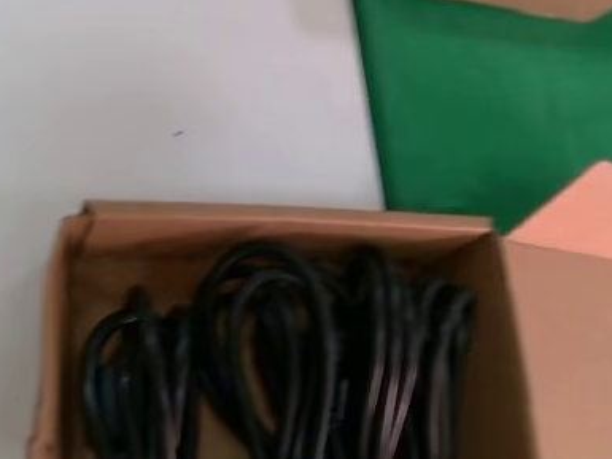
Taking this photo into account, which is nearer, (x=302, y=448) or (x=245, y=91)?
(x=302, y=448)

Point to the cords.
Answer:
(296, 420)

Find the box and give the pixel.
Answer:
[72, 372]

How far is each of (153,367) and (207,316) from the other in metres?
0.038

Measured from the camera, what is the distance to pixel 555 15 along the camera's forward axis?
419mm

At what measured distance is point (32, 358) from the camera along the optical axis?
23.8cm

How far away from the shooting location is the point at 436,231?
27.4 centimetres

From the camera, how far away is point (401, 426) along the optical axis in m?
0.252

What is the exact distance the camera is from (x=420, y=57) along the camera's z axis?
367mm

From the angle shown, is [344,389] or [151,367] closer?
[151,367]

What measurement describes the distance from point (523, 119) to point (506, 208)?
63 millimetres

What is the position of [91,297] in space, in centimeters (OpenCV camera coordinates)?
(-8.8, 2.8, 24.8)

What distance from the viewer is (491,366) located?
0.921 ft

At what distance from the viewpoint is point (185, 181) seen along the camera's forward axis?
0.289 m

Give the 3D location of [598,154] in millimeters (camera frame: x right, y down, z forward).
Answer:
(184, -46, 408)

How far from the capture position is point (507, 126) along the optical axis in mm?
380

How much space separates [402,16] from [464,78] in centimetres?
5.1

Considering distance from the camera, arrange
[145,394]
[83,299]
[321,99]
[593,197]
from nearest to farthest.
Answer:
[145,394] → [83,299] → [593,197] → [321,99]

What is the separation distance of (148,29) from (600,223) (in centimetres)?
23.8
